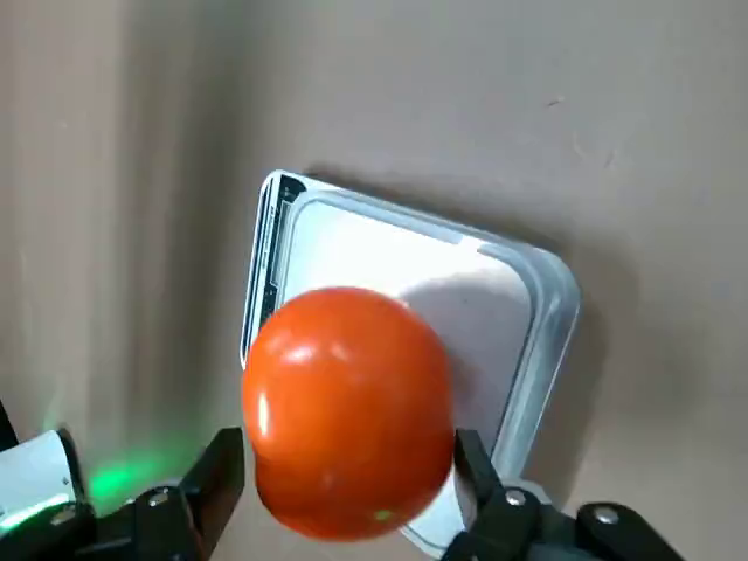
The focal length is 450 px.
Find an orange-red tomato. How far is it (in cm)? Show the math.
Position in the image: (346, 396)
Edge pixels: (338, 289), (356, 537)
Span in the image = sqrt((356 - 338)^2 + (537 - 289)^2) = 249 px
Actual span: about 7.5 cm
Distance from the camera = focal length * actual span / span in the image = 450 * 7.5 / 249 = 13.6 cm
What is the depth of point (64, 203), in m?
0.61
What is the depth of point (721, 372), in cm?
15.7
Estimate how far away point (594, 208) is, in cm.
17.8
